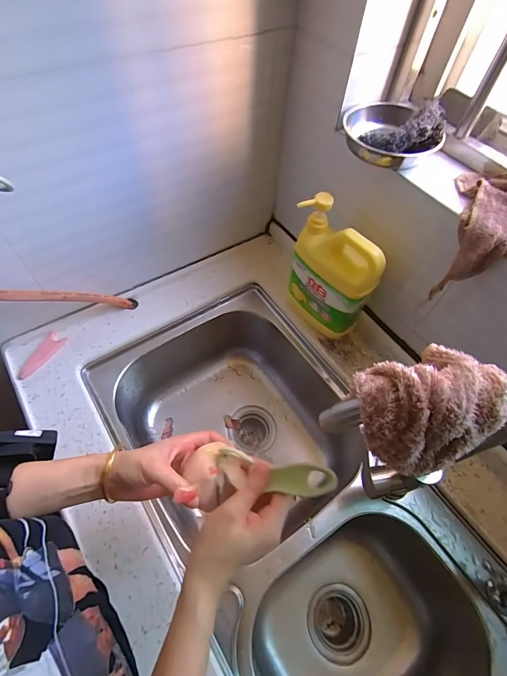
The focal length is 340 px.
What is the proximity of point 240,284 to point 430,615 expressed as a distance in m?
0.673

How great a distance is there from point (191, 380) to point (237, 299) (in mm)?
226

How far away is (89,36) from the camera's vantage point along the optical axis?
1.299 feet

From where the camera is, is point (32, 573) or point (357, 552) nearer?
point (32, 573)

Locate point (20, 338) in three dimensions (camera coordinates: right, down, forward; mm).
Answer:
(-420, 1, 617)

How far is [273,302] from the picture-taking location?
0.716 meters

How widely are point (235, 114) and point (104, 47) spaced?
0.201 meters

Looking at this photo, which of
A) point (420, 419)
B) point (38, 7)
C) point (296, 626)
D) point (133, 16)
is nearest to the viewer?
point (420, 419)

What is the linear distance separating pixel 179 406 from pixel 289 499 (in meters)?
0.503

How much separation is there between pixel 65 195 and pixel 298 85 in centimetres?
38.6

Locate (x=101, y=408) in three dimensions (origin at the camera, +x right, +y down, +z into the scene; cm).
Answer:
(-26.5, 12.3, 59.7)

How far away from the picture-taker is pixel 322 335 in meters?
0.668

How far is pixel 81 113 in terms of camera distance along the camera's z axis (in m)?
0.421

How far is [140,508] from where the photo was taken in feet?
1.637

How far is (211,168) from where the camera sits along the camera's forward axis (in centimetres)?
58.9

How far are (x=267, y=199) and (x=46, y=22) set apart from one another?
426 millimetres

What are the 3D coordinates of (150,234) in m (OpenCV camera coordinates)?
(-0.187, -0.188, 0.623)

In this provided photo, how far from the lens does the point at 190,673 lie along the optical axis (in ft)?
0.885

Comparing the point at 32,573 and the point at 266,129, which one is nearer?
the point at 32,573

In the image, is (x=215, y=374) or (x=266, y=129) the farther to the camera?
(x=215, y=374)

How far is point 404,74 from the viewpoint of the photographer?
481mm

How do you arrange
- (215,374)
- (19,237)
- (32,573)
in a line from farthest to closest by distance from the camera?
(215,374) → (19,237) → (32,573)

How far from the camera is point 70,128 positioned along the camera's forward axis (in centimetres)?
42.6
